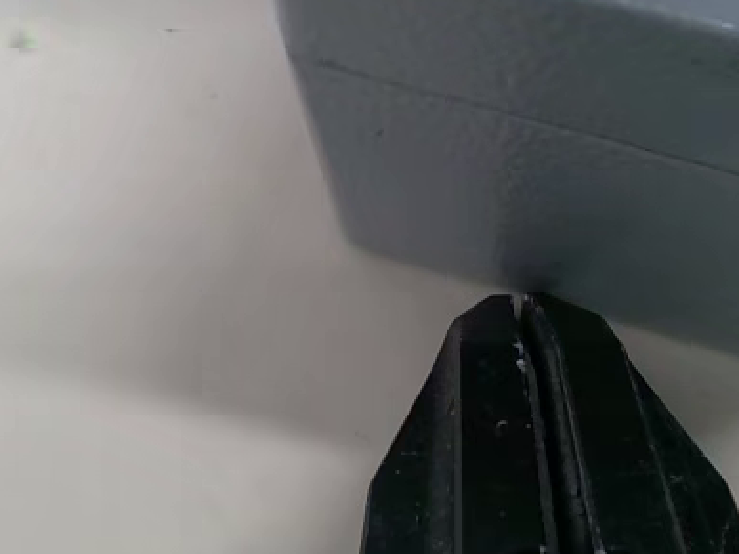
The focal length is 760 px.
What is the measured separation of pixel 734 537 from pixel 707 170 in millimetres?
30

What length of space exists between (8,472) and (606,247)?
0.08 m

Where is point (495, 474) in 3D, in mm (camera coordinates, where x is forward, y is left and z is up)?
(62, -11, -16)

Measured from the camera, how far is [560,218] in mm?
74

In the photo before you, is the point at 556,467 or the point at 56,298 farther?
the point at 56,298

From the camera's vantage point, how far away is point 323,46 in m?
0.06

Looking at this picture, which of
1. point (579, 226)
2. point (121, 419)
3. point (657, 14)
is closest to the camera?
point (657, 14)

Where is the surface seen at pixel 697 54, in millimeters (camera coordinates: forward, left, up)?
(50, -23, 16)

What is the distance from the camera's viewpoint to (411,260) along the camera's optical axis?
0.333ft

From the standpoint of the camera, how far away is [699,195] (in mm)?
63

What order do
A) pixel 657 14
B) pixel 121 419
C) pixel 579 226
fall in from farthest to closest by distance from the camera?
1. pixel 121 419
2. pixel 579 226
3. pixel 657 14

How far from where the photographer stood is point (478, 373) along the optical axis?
7.6 centimetres

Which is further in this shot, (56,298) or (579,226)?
(56,298)

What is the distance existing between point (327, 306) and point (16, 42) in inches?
2.74

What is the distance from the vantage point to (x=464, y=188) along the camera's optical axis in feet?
0.24

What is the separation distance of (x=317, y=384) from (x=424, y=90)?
0.161 feet

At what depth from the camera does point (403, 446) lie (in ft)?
0.23

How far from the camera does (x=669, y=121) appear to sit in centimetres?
5.7

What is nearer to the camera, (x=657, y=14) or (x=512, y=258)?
(x=657, y=14)

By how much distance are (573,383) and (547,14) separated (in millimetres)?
36

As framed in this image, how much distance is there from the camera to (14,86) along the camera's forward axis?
0.402 feet

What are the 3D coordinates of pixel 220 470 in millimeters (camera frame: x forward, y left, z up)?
(96, 18, -24)

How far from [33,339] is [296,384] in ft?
0.12
